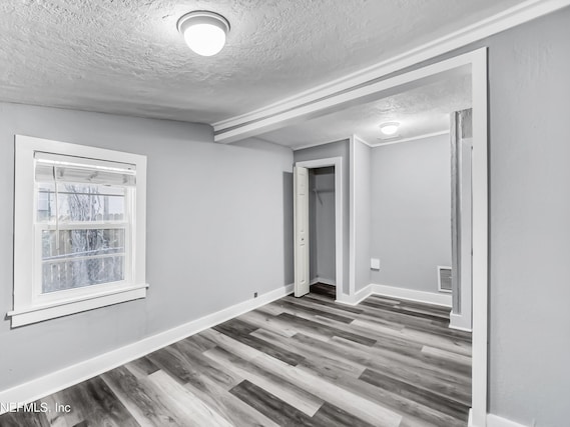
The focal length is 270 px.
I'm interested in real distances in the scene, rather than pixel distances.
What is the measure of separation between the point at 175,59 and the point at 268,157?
101 inches

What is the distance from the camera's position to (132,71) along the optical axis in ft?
5.85

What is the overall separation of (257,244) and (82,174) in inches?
90.9

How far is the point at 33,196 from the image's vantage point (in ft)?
6.87

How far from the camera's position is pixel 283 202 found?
4.51 metres

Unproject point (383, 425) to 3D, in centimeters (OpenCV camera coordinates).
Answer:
(64, 140, 180)

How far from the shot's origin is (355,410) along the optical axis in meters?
1.93

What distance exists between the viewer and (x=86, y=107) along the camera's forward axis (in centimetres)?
228

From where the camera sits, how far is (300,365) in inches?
98.4

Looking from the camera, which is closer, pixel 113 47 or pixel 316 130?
pixel 113 47

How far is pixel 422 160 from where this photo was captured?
4.14 meters

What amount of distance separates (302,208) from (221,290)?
188 centimetres

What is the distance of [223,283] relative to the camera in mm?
3504

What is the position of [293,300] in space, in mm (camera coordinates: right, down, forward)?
(123, 1380, 4292)

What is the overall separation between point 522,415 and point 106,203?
342 cm

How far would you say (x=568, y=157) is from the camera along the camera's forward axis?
4.65ft

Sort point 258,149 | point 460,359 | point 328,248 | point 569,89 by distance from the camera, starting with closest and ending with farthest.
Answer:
point 569,89 → point 460,359 → point 258,149 → point 328,248

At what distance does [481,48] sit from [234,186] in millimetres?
2809

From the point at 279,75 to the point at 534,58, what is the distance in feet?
4.88

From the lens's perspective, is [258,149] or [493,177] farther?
[258,149]

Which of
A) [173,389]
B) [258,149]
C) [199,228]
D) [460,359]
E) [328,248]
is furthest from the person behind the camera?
[328,248]

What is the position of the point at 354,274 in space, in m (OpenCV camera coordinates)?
(1.03, 0.92, 4.08)

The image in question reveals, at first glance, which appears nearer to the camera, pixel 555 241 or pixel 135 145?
pixel 555 241
